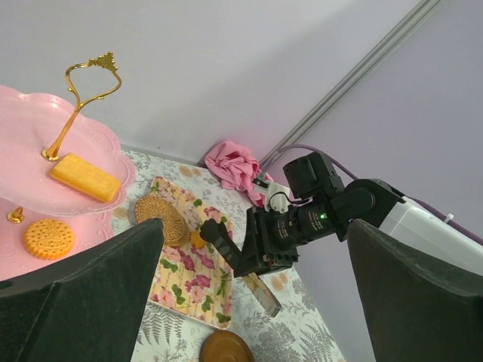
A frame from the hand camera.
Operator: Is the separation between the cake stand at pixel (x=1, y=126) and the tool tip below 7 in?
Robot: nope
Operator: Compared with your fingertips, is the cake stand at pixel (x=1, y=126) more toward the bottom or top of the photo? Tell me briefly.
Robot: The cake stand at pixel (x=1, y=126) is closer to the top edge than the fingertips.
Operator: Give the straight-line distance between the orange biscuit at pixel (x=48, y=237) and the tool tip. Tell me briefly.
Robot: 12 in away.
